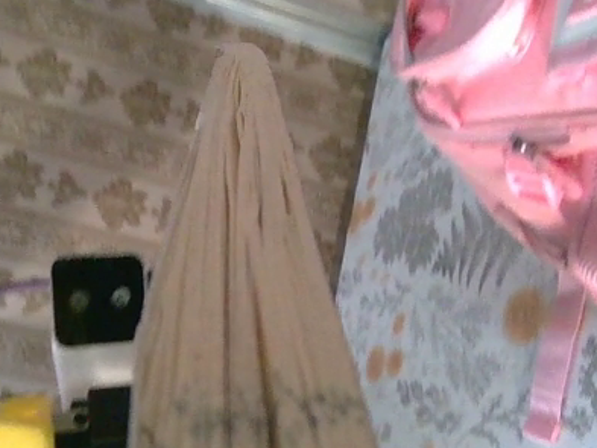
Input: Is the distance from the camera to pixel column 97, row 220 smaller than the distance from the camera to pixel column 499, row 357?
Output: No
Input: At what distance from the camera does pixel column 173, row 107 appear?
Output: Roughly 0.807 metres
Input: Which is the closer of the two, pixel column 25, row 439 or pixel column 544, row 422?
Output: Pixel column 25, row 439
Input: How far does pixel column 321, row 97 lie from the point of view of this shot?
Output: Roughly 0.878 metres
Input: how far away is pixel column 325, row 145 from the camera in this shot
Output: Roughly 0.869 metres
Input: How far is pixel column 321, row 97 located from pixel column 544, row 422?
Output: Roughly 0.605 metres
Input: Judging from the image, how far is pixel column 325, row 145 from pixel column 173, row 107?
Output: Roughly 0.222 metres
